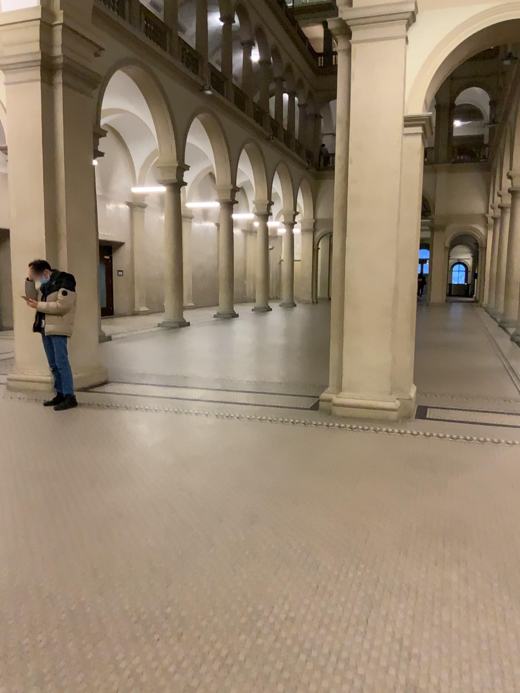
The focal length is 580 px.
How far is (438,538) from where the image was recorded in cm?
339

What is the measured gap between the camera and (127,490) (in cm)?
409

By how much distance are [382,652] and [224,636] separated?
2.17 feet

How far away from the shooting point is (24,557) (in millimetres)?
3111

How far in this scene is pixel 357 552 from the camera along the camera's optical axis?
321 cm

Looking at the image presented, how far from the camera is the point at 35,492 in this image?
401 centimetres

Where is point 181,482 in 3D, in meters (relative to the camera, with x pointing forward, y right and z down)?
(4.27, -0.58, 1.06)

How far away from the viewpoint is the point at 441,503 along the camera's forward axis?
12.8 feet

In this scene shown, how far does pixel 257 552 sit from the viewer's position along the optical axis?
10.5 feet

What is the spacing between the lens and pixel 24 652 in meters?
2.36

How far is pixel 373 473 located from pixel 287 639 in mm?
2177

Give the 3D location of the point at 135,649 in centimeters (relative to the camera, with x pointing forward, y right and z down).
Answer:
(237, -51, 128)

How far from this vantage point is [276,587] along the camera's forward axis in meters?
2.85

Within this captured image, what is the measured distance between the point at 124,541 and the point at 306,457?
1961mm

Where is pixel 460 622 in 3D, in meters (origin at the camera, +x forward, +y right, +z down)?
(2.58, 0.90, 1.27)
